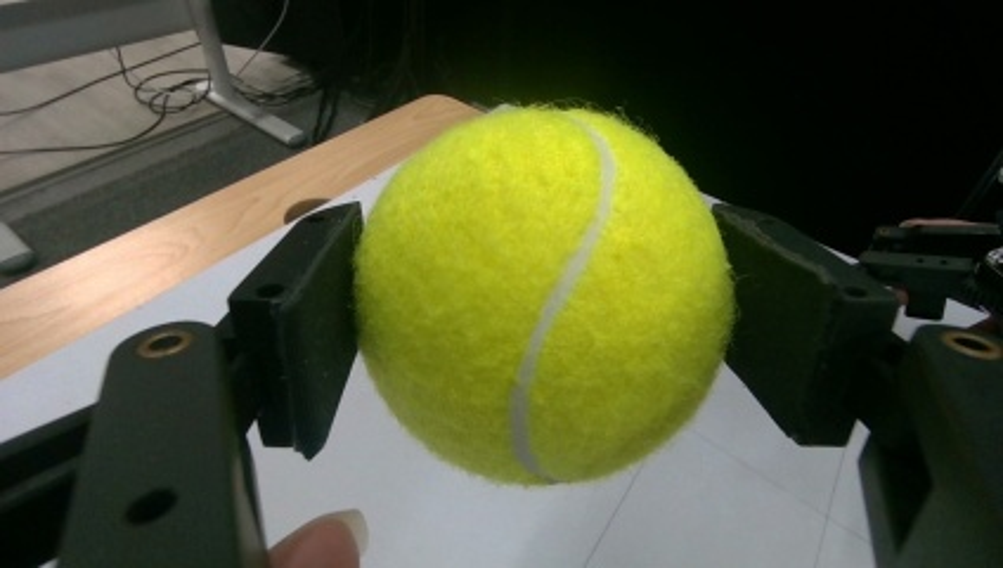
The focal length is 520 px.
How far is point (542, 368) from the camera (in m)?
0.08
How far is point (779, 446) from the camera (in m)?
0.30
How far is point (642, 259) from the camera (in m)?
0.08
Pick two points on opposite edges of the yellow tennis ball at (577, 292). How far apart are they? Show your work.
True span ≈ 6.8 cm
Endpoints: (358, 307), (729, 282)
Span in pixels = √((729 − 358)² + (307 − 282)²) = 372 px
